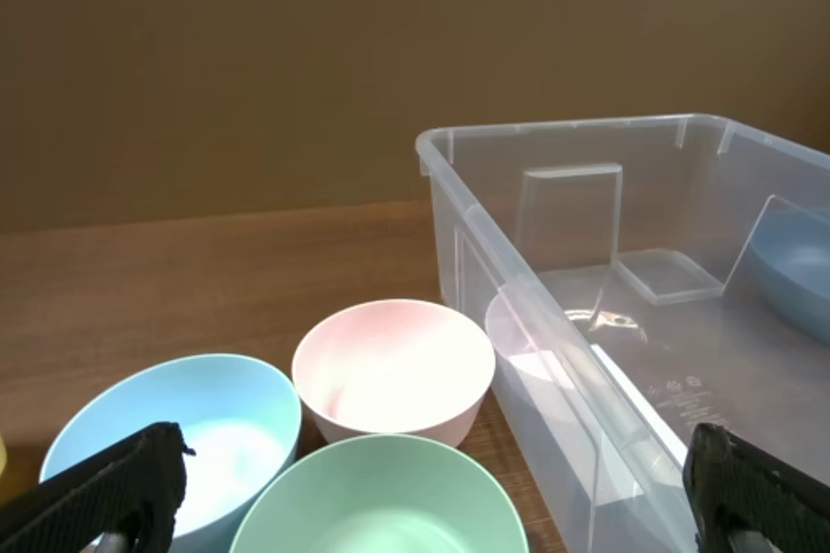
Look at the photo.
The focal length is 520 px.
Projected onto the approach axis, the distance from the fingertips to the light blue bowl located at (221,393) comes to 17.6 cm.
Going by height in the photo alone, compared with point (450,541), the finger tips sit higher.
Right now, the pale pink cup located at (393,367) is 26.7 cm from the gripper tips.
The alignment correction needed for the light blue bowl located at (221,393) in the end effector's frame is 13.1 cm left and 13.4 cm down.
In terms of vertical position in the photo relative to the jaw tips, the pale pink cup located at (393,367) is further up.
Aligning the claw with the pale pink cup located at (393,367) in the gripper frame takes 3.1 cm left and 14.8 cm down.
